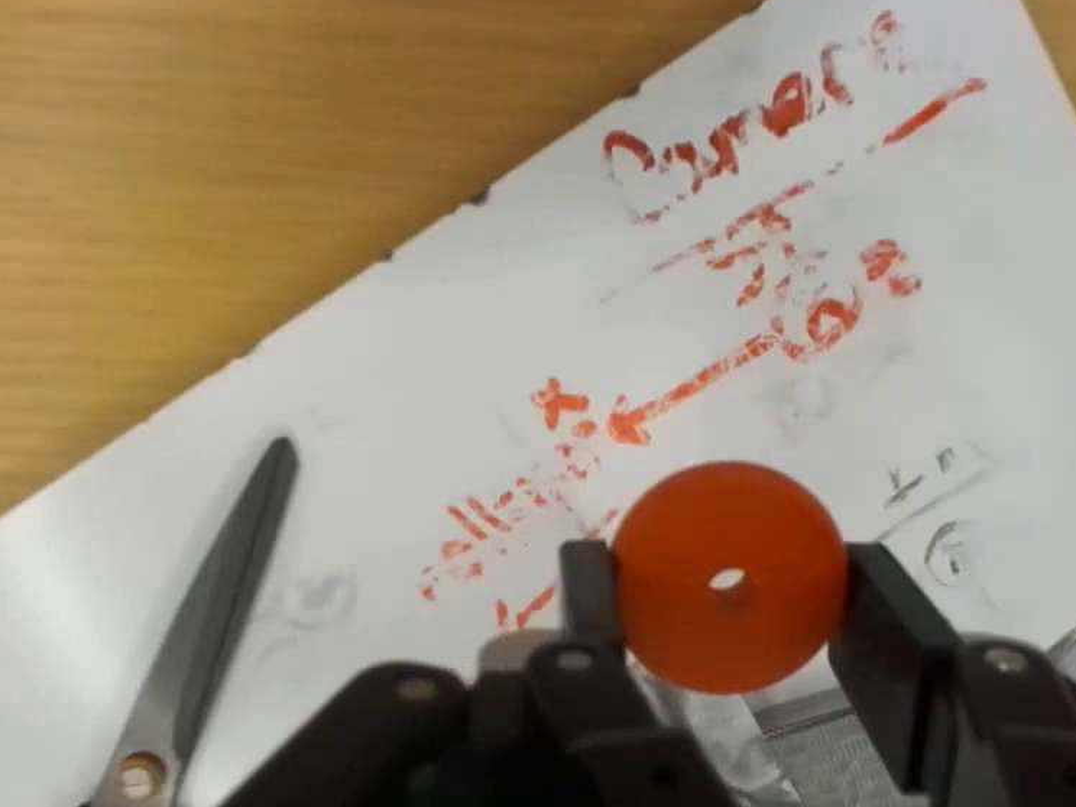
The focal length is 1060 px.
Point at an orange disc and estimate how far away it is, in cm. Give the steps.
Position in the image: (726, 541)
Edges: (717, 462), (746, 692)
Apparent span = sqrt((746 - 717)^2 + (692 - 462)^2) = 232 px
Physical span ≈ 3.6 cm
Depth = focal length * physical span / apparent span = 1060 * 3.6 / 232 = 16.4 cm
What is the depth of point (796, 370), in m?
0.215
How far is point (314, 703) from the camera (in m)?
0.234
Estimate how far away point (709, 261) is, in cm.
20.9
